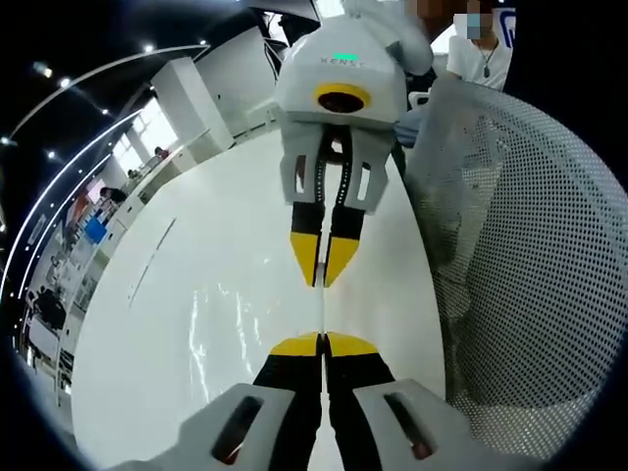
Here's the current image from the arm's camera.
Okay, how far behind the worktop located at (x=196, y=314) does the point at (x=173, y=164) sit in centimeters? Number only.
204.4
